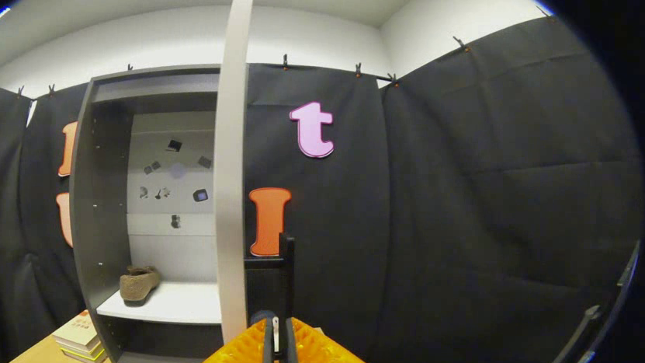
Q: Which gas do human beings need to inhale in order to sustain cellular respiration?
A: Human beings need to inhale oxygen to sustain cellular respiration.
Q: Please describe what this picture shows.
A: The picture shows an open cabinet with a brown shoe on its shelf, standing before black sheets decorated with orange and pink letter-like shapes, with some books at the lower left.
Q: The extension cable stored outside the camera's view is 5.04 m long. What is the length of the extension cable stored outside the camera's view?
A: The extension cable is 5.04 m long.
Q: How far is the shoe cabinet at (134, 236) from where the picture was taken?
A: Approximately 22.6 inches.
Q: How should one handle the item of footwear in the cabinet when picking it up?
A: Grasp it gently by its sides or heel and lift it clear of the shelf without striking the cabinet walls.
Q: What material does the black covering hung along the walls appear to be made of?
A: Fabric
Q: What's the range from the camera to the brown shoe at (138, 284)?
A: 15.7 inches from the camera.
